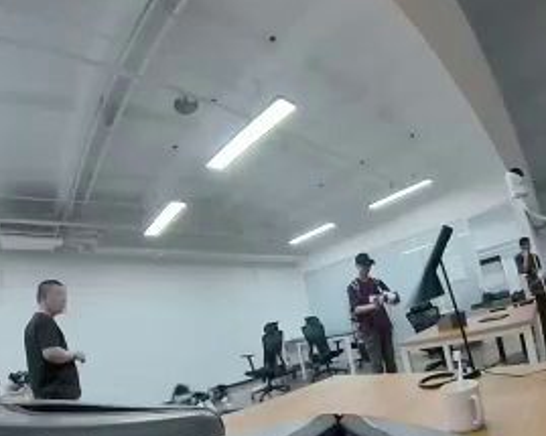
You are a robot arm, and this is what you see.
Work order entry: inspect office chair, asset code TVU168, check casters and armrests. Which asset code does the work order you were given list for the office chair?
Asset code TVU168

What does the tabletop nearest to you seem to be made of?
It seems to be made of wood or a wood-look laminate.

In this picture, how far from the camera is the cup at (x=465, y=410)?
Roughly 0.44 meters.

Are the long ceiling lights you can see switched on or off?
The long ceiling lights are switched on.

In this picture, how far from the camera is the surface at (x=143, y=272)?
Estimated at 5.55 meters.

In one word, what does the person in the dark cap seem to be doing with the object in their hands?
Holding

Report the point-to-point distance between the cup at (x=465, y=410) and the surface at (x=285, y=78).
Around 3.31 meters, point to point.

